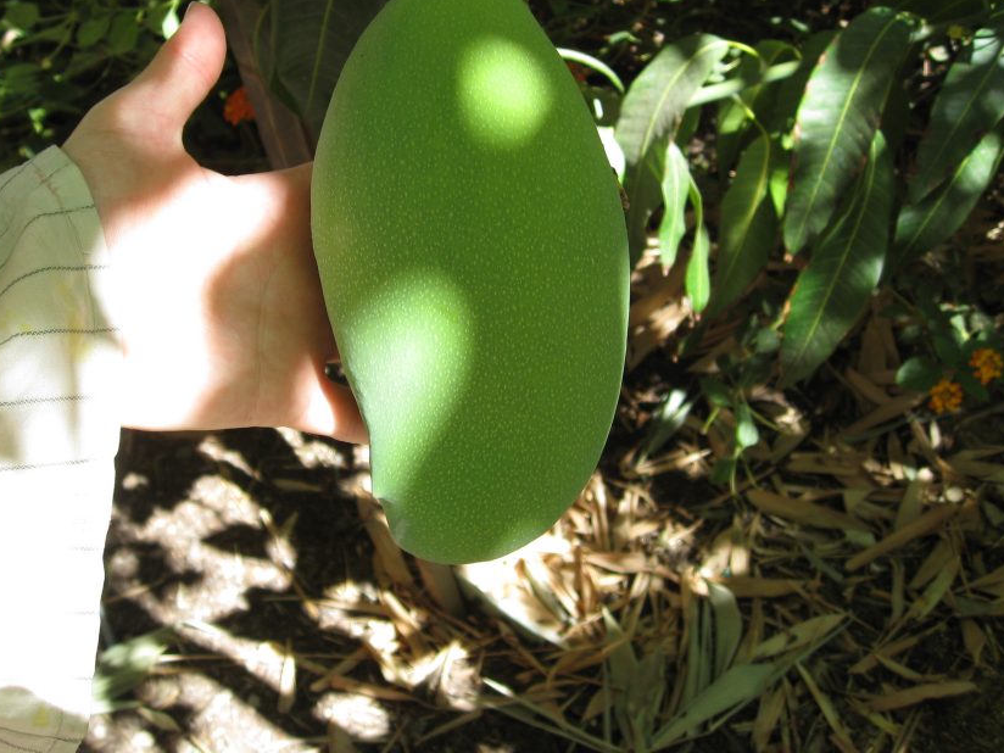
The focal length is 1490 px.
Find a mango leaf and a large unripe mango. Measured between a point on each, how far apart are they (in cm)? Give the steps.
Mango leaf: pixel (840, 272), depth ≈ 70.4 cm
Large unripe mango: pixel (473, 267), depth ≈ 47.0 cm
Offset across the image ≈ 17.9 cm
Depth offset = 70.4 - 47.0 = 23.4 cm
Distance = √(offset across the image² + depth offset²) = √(17.9² + 23.4²) = 29.5 cm
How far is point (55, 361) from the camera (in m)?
0.56
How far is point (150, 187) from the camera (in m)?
0.61
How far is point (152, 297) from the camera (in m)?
0.61
